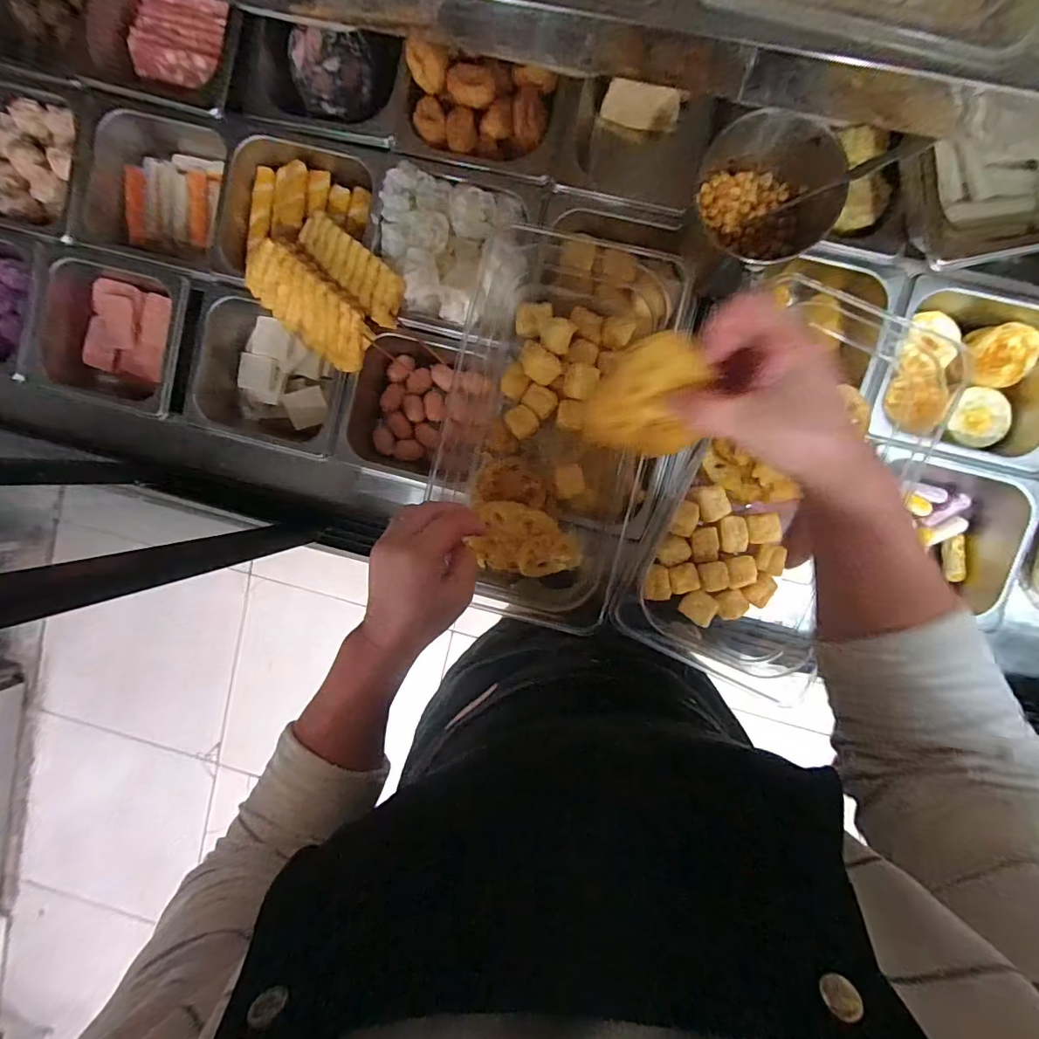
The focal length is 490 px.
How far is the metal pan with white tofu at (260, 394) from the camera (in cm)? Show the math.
Edge pixels: (194, 347), (344, 391)
Actual span ≈ 17.9 cm
Apparent span = sqrt((344 - 194)^2 + (391 - 347)^2) = 156 px
Distance from the camera = focal length * actual span / apparent span = 490 * 17.9 / 156 = 56.2 cm
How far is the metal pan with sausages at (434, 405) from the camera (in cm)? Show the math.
Edge pixels: (352, 391), (490, 433)
Actual span ≈ 15.7 cm
Apparent span = sqrt((490 - 352)^2 + (433 - 391)^2) = 144 px
Distance from the camera = focal length * actual span / apparent span = 490 * 15.7 / 144 = 53.4 cm
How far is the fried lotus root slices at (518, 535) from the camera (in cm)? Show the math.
Edge pixels: (470, 538), (581, 560)
Actual span ≈ 11.3 cm
Apparent span = sqrt((581 - 470)^2 + (560 - 538)^2) = 113 px
Distance from the camera = focal length * actual span / apparent span = 490 * 11.3 / 113 = 49.0 cm
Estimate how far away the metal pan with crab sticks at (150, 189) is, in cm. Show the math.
Edge pixels: (169, 117), (140, 250)
Actual span ≈ 15.3 cm
Apparent span = sqrt((169 - 140)^2 + (250 - 117)^2) = 136 px
Distance from the camera = focal length * actual span / apparent span = 490 * 15.3 / 136 = 55.1 cm
